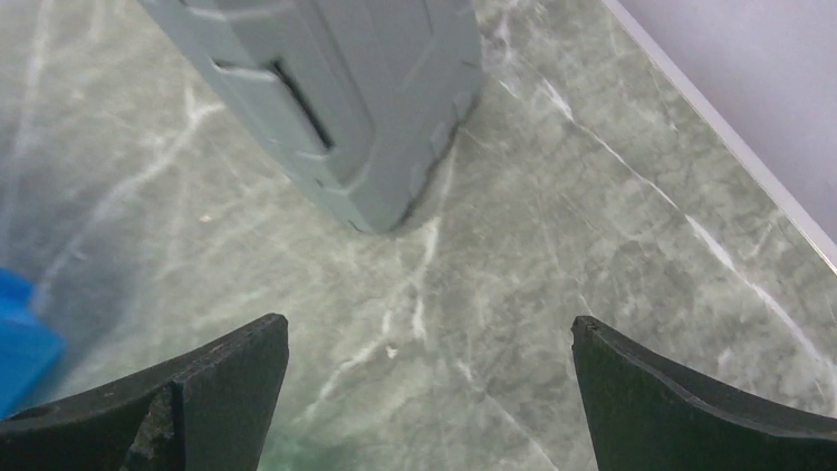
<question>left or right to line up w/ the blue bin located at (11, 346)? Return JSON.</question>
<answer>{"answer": "left"}</answer>
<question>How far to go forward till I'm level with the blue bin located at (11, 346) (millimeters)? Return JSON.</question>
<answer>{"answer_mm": 25}</answer>
